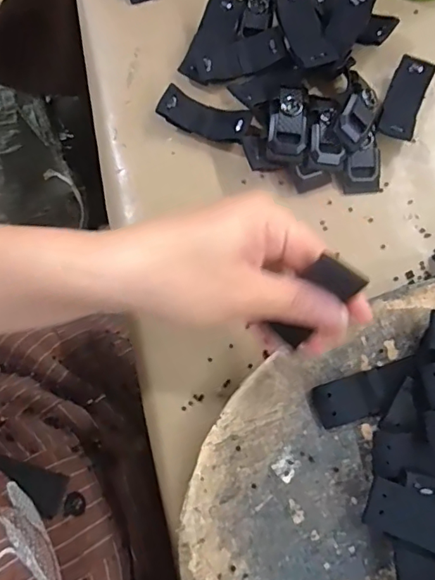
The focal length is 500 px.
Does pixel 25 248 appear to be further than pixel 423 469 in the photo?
No

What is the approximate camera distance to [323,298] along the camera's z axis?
0.24 meters

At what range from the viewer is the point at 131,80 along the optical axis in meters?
0.36

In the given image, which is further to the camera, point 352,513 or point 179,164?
point 179,164

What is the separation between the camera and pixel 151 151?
0.35 m

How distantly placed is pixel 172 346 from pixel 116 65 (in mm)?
220

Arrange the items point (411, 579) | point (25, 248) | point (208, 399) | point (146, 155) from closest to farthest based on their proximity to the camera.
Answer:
point (25, 248)
point (411, 579)
point (208, 399)
point (146, 155)

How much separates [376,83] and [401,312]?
17.4 centimetres

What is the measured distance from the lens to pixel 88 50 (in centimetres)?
38.5

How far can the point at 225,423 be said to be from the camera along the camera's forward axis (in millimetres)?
301

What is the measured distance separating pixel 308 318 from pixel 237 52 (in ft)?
0.72

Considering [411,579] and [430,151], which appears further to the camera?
[430,151]

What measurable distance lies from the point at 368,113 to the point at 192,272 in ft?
0.63

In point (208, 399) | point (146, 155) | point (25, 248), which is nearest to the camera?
point (25, 248)

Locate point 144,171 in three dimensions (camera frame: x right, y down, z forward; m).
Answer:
(-0.053, -0.086, 0.354)

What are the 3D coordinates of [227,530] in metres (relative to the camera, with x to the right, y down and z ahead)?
(0.006, 0.137, 0.290)

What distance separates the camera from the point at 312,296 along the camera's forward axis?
0.24m

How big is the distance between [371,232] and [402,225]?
0.02m

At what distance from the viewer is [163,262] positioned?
0.22 meters

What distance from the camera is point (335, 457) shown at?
0.30 meters

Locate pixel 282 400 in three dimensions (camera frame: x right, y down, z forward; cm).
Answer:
(3.9, 6.6, 30.4)

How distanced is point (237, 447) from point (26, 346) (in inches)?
8.21

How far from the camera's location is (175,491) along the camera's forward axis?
0.981 feet
